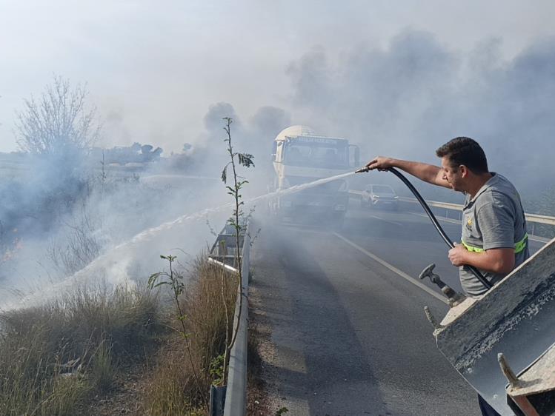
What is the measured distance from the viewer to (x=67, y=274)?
7.69 m

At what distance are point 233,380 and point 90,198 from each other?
9722 millimetres

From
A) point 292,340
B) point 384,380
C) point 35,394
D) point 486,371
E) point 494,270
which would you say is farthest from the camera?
point 292,340

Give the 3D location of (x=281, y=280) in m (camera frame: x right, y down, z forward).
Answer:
(0.07, 1.23, 8.69)

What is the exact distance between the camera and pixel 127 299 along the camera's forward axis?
5451mm

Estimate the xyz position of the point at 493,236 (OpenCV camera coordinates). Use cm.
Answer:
(109, 14, 266)

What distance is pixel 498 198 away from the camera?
2.74 meters

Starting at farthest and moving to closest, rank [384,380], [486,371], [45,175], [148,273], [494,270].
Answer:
[45,175], [148,273], [384,380], [494,270], [486,371]

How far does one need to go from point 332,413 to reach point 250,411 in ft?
2.02

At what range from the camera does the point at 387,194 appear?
26423 millimetres

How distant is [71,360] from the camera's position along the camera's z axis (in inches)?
168

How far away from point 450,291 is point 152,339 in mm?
3708

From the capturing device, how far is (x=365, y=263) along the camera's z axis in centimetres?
1068

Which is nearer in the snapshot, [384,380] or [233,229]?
[384,380]

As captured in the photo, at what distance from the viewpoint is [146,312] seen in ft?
18.0

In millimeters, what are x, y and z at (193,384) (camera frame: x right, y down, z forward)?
(-628, 1312, 3745)

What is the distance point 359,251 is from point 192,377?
8.90 meters

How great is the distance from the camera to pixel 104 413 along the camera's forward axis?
12.1ft

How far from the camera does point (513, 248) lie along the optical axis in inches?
104

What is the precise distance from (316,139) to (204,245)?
7.03m

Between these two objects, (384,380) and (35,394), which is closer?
(35,394)

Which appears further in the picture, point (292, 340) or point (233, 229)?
point (233, 229)

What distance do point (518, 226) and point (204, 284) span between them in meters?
3.34
